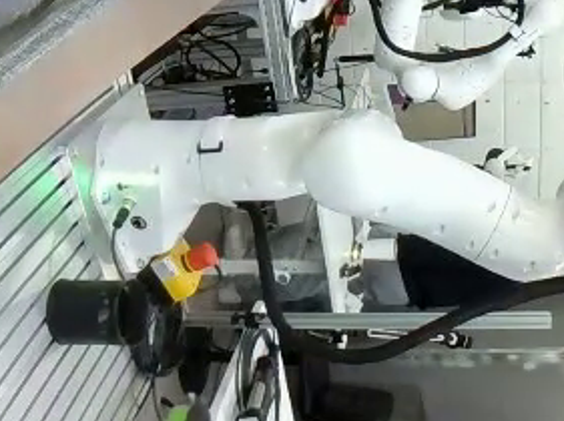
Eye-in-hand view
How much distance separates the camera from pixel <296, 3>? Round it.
6 feet.

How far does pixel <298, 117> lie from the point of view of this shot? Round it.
3 feet.

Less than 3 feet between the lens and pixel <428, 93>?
No.

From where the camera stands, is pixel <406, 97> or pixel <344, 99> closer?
Pixel <406, 97>.

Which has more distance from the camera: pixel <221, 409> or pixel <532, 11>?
Pixel <532, 11>.

